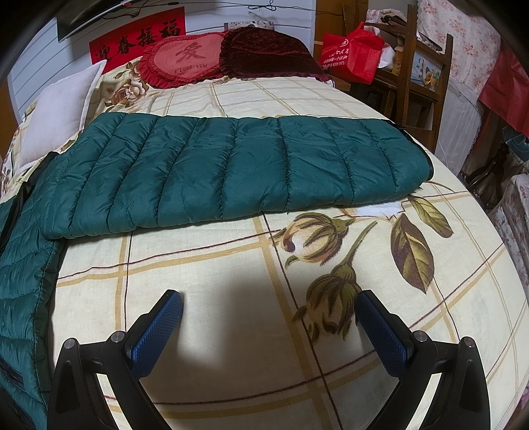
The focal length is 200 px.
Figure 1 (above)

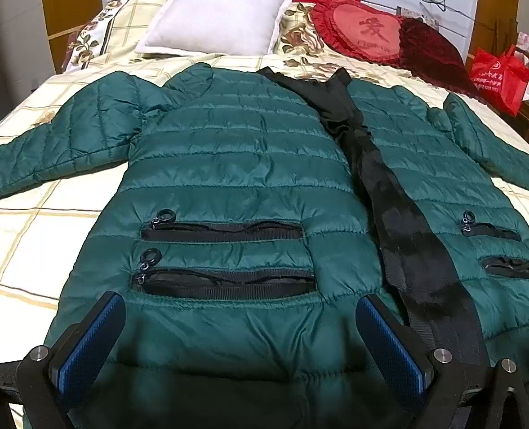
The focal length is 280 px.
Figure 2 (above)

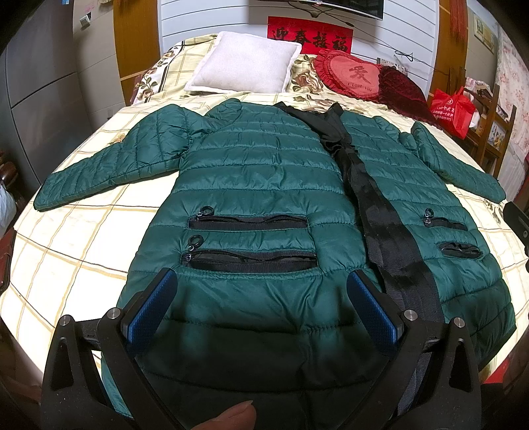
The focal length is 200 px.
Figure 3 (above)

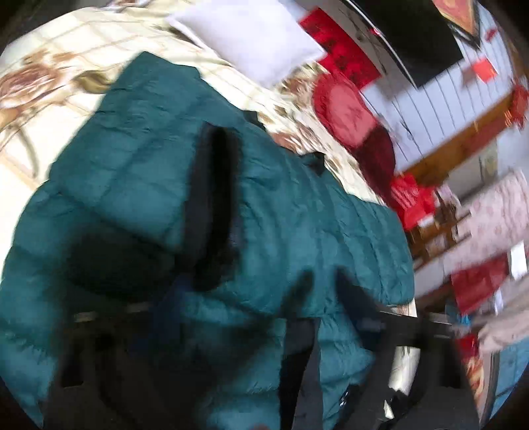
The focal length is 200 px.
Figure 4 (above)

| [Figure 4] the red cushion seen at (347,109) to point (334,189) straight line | 84.7 cm |
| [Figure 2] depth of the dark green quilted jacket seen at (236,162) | 24.3 cm |
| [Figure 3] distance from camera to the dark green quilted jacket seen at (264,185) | 22.8 cm |
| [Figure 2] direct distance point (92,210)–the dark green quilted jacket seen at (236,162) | 14.7 cm |
